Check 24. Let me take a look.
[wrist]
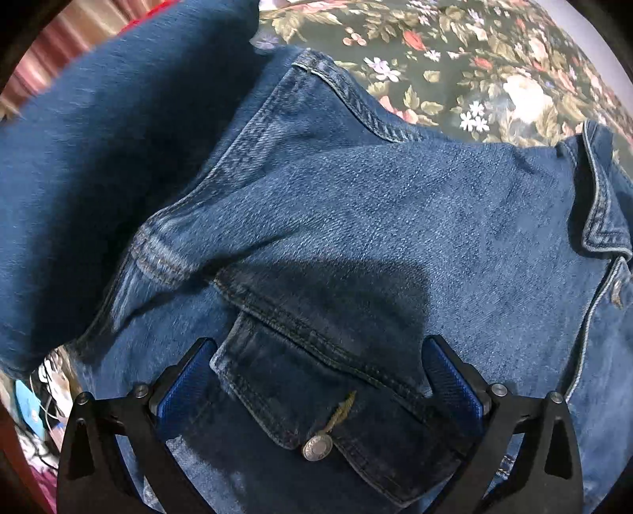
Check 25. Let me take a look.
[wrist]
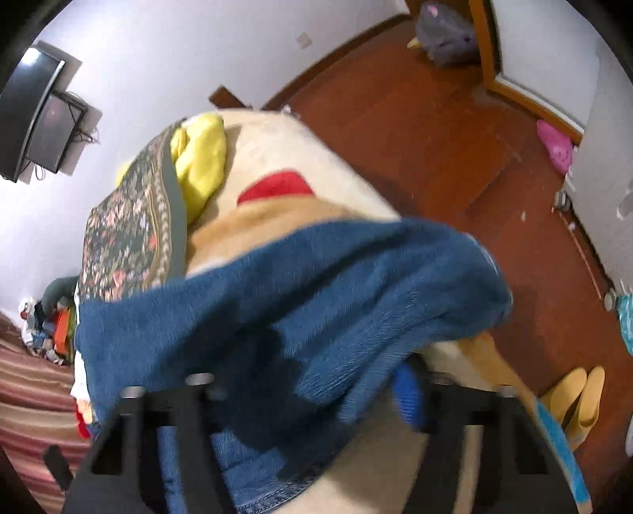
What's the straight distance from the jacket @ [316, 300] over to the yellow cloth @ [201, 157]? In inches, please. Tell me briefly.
Around 10.4 in.
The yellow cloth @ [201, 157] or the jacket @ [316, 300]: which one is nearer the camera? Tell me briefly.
It's the jacket.
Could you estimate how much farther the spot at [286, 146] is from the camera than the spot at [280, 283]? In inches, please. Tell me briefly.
The gap is 7.3 in.
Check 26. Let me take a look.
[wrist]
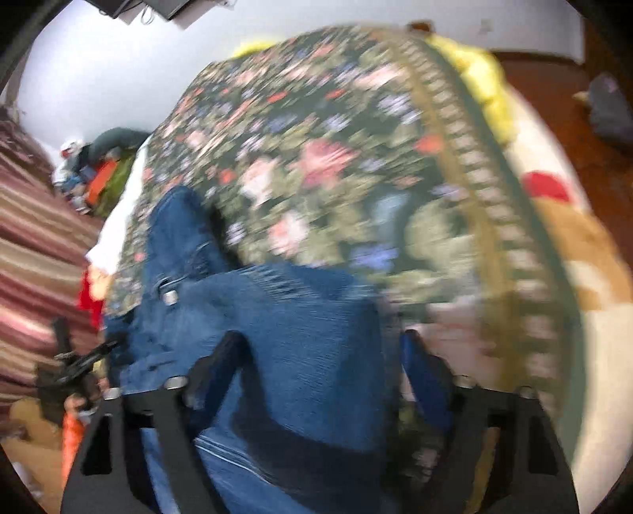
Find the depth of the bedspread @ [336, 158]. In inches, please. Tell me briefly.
About 7.0 in from the camera.
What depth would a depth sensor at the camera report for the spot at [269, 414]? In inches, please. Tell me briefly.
It's about 3.6 in away.
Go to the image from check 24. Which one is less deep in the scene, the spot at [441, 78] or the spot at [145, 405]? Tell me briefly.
The spot at [145, 405], by the look of it.
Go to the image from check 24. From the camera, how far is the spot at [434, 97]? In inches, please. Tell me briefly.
4.8 in or so.
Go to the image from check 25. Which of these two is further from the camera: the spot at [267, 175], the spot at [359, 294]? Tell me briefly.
Looks like the spot at [267, 175].
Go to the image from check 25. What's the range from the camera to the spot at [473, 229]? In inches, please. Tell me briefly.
Approximately 23.6 in.
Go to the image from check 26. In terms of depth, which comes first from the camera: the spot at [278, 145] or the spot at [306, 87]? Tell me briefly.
Pretty sure it's the spot at [278, 145].
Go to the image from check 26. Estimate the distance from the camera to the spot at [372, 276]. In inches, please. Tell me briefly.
Its depth is about 5.5 in.
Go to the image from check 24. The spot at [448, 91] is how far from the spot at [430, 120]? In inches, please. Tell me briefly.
1.5 in or so.
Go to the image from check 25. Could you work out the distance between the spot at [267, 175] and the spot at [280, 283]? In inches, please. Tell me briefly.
Around 7.8 in, point to point.
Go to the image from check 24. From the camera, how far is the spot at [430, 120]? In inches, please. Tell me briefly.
4.8 in, roughly.
